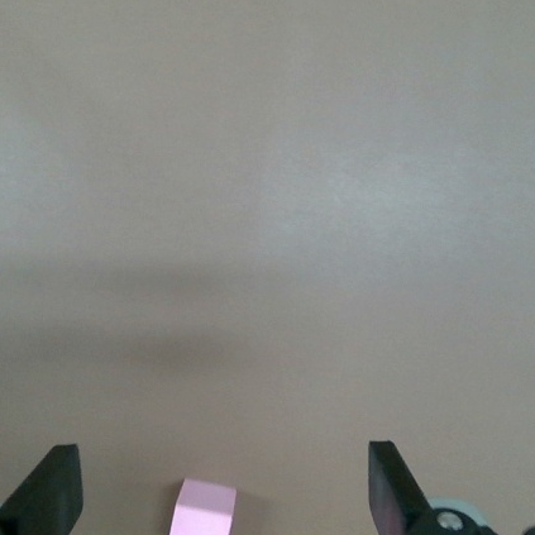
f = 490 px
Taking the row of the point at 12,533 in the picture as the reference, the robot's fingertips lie above it.
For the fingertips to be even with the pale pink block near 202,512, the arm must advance 33 centimeters.
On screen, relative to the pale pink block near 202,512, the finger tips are higher.
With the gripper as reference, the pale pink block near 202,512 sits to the left.
